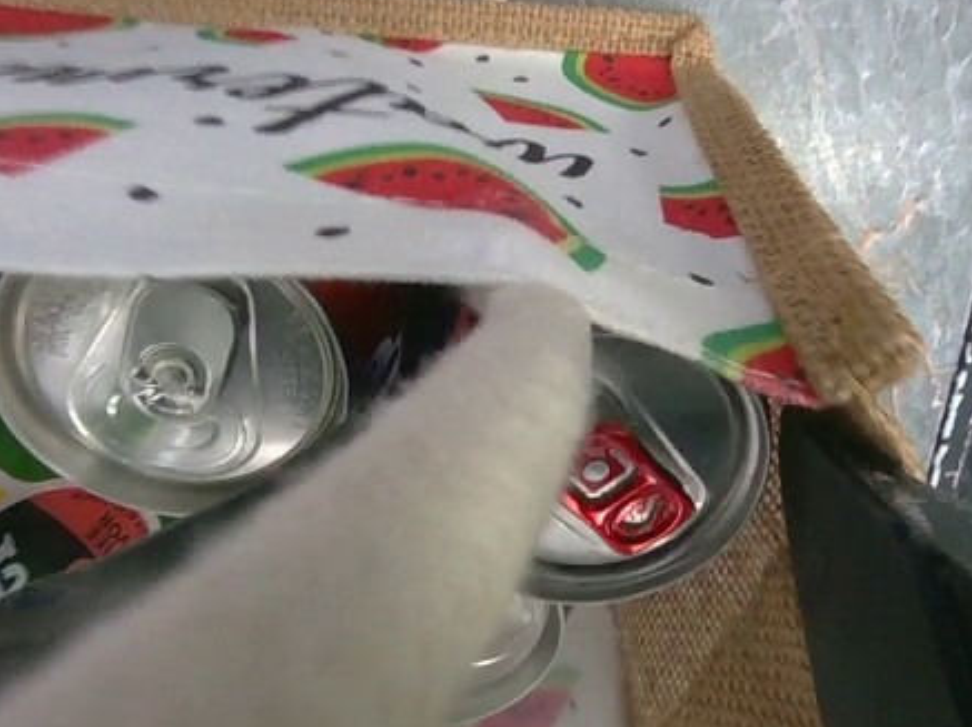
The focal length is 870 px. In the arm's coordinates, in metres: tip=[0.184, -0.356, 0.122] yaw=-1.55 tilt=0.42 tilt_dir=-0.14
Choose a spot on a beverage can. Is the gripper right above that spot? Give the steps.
Beverage can: pixel (163, 394)
Going straight down, the gripper lands at: (584, 417)
Gap right in the picture ≈ -0.065 m
Gap up in the picture ≈ 0.012 m
Picture right, in the arm's axes = (cos(yaw), sin(yaw)) = (cos(-1.55), sin(-1.55)) = (0.021, -1.000)
Picture up, in the arm's axes = (-sin(yaw), cos(yaw)) = (1.000, 0.021)
Move = gap right * picture right + gap up * picture up = -0.065 * (0.021, -1.000) + 0.012 * (1.000, 0.021) = (0.011, 0.065) m
Goal = tip + move = (0.184, -0.356) + (0.011, 0.065) = (0.195, -0.291) m
Distance to move = sqrt(0.011^2 + 0.065^2) = 0.066 m
Lined up (within 0.02 m)? 0.066 >= 0.02, so no
